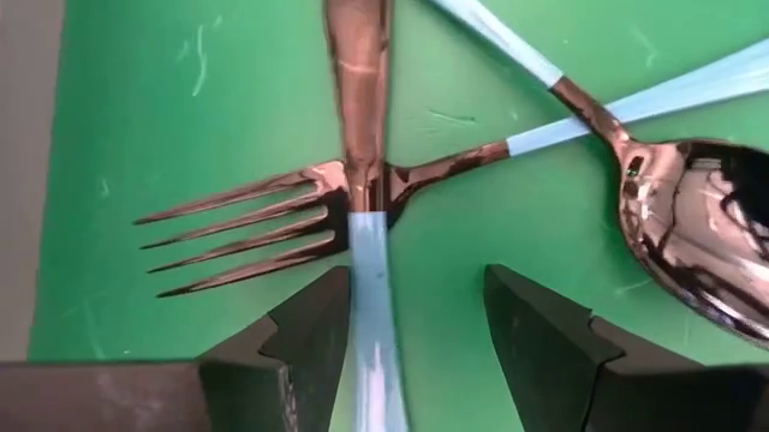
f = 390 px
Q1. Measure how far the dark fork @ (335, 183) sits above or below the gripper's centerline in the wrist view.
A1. In the wrist view, the vertical jog that puts the tool tip in line with the dark fork @ (335, 183) is 2.9 cm up.

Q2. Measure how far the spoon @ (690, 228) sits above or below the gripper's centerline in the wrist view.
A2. In the wrist view, the vertical jog that puts the tool tip in line with the spoon @ (690, 228) is 2.3 cm up.

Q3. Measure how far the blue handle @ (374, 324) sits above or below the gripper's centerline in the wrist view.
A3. In the wrist view, the vertical jog that puts the tool tip in line with the blue handle @ (374, 324) is 0.7 cm down.

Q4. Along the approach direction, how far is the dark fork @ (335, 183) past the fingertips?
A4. Looking down the gripper's axis, the fingertips are behind the dark fork @ (335, 183) by 0.6 cm.

